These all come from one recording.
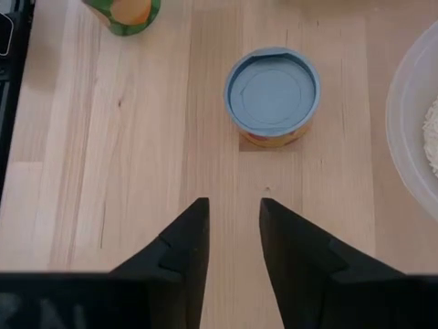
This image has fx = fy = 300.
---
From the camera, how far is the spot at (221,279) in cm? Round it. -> 22
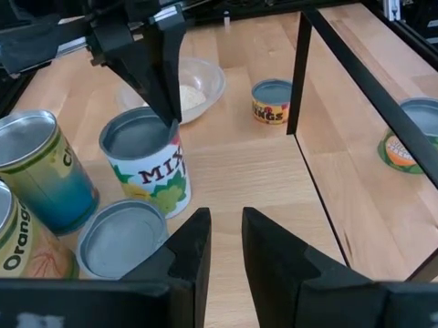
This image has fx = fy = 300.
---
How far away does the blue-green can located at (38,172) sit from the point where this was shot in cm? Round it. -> 22
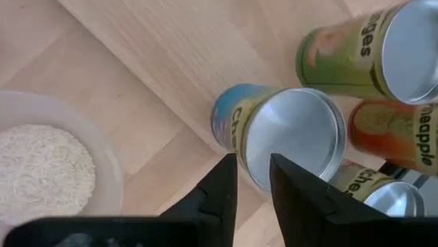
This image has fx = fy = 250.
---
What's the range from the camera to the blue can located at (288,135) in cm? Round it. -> 15
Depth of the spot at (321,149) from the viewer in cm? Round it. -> 15
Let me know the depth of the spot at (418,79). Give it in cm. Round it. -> 17
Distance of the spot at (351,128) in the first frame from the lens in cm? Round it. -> 22
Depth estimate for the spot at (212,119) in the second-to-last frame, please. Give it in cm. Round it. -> 44
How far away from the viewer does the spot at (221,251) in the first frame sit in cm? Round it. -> 22
